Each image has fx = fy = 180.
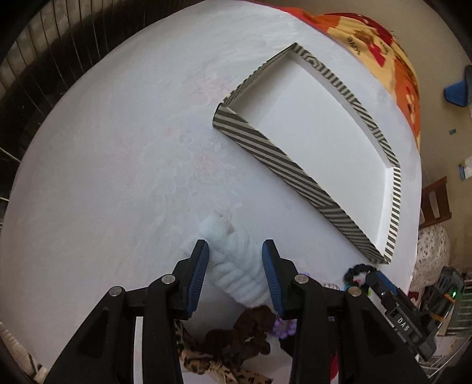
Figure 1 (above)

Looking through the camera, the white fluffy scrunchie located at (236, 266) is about 14 cm away.
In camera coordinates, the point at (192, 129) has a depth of 16 cm.
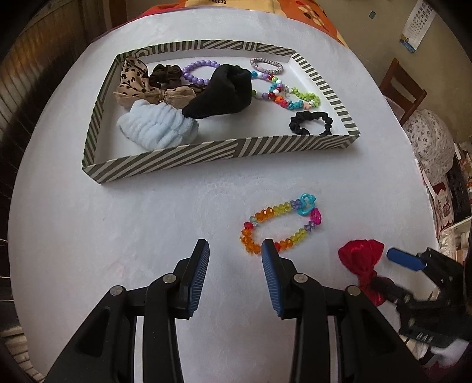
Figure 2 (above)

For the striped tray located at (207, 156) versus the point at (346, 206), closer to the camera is the striped tray located at (207, 156).
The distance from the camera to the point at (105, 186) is 15 cm.
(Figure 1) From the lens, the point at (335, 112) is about 25 cm away.
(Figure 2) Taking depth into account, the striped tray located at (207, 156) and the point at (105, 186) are 11 cm apart.
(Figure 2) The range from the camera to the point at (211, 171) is 18 cm.
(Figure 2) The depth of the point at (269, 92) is 22 cm.
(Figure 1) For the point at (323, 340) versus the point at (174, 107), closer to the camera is the point at (323, 340).
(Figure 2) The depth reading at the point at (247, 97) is 19 cm.
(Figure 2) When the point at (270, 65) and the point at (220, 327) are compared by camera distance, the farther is the point at (270, 65).
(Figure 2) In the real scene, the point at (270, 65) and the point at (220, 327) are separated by 40 cm, point to point.
